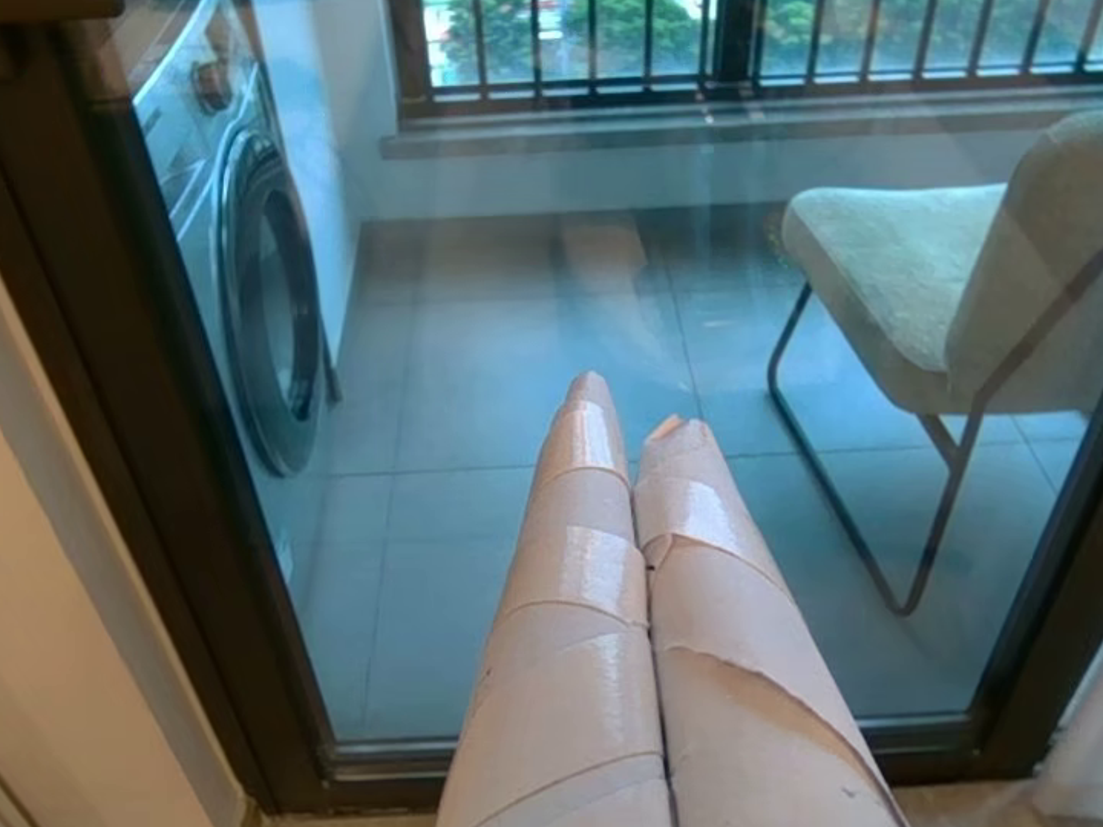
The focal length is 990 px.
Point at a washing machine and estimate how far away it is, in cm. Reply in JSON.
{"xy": [198, 75], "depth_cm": 71.2}
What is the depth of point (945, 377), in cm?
92.9
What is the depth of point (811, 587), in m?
1.14
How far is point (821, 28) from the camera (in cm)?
70.2
